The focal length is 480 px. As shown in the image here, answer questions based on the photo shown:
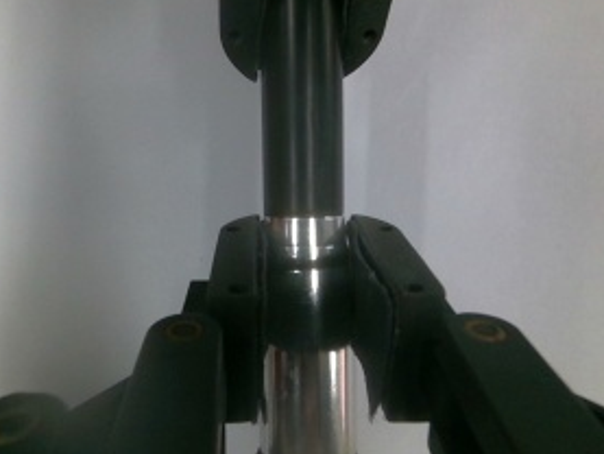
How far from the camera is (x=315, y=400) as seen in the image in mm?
86

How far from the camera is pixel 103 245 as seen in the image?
152mm

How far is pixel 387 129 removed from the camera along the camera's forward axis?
16.3cm

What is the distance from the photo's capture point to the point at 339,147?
86 mm

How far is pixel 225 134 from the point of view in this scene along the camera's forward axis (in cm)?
15.7

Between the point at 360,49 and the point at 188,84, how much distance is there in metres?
0.086

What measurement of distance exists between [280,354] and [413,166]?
97 mm

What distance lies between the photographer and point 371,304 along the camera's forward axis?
80mm

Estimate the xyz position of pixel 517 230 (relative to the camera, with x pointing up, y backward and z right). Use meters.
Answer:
(-0.001, -0.167, 0.073)

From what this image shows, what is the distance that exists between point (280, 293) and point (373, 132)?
9.2 centimetres

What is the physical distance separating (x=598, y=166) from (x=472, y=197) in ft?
0.151

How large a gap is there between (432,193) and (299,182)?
0.299 feet

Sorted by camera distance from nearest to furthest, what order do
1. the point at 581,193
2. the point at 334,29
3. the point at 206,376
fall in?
1. the point at 206,376
2. the point at 334,29
3. the point at 581,193

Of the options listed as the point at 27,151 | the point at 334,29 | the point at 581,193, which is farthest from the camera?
the point at 581,193

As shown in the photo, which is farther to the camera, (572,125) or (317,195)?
(572,125)

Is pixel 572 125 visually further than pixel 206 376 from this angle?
Yes

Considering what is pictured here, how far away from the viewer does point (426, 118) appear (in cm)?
16.5

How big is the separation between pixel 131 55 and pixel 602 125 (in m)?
0.163

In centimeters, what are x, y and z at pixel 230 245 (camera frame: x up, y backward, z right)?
(-0.3, -8.7, -1.3)

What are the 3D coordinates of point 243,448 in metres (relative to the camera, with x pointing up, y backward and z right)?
(-0.072, -0.152, -0.019)

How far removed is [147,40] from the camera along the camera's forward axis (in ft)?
0.508

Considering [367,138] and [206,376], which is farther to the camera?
[367,138]

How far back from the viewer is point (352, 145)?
161mm
